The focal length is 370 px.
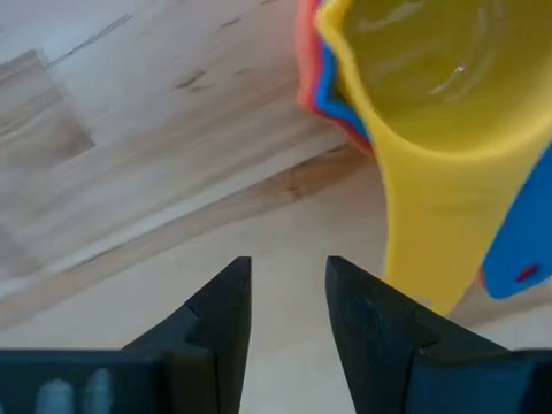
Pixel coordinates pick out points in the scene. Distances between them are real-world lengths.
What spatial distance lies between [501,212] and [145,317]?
0.16 m

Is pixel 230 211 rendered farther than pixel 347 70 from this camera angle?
Yes

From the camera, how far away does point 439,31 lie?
14.4 cm

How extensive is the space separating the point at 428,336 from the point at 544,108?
8.1 centimetres

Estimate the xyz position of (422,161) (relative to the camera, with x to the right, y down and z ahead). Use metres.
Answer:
(0.039, -0.012, 0.102)

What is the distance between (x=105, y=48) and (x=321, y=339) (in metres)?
0.17

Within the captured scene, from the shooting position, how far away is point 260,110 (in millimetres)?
158

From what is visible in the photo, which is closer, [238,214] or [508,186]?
[508,186]

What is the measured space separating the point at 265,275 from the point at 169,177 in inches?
2.59

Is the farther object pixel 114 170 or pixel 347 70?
pixel 114 170

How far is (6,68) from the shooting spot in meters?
0.14

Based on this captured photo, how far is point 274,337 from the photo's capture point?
19.6 cm

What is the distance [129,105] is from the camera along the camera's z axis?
6.02 inches

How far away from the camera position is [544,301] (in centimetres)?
20.1

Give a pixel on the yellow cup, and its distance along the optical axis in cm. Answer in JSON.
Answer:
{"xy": [441, 105], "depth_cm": 14.6}

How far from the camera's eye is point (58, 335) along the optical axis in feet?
0.61

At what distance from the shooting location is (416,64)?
0.486ft

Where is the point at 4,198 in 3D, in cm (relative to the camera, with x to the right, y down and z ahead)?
(-12.3, -0.4, 16.1)
